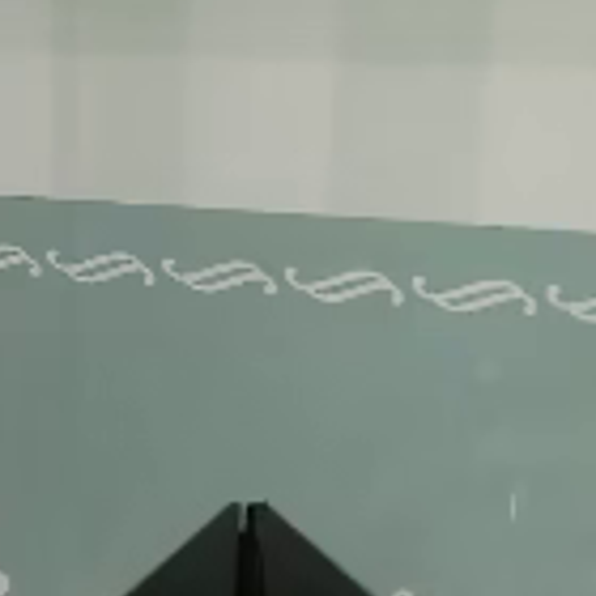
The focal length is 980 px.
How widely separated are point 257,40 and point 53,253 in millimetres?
86

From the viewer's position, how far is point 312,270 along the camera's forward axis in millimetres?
277

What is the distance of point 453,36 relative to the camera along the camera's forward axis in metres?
0.26

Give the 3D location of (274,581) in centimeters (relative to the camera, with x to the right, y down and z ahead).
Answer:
(-0.4, 4.5, 15.3)

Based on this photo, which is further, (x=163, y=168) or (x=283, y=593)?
(x=163, y=168)

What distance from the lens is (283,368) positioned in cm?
28.3

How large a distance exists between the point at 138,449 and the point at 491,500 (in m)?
0.11

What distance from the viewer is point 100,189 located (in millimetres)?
283

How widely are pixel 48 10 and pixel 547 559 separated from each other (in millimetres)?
211

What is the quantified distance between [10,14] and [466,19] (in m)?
0.13

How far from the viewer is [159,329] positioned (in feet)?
0.94

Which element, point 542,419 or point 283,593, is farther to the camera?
point 542,419

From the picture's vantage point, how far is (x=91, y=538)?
0.30 meters

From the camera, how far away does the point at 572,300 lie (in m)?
0.27

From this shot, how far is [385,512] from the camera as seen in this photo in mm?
286

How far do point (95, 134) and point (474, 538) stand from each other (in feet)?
0.53

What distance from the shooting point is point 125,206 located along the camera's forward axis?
0.28 meters

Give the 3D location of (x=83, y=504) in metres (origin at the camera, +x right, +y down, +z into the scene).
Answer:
(-0.068, 0.065, 0.301)

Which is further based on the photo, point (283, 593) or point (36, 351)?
point (36, 351)

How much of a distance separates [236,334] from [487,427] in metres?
0.08

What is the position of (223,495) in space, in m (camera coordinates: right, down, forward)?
(-0.023, 0.060, 0.293)
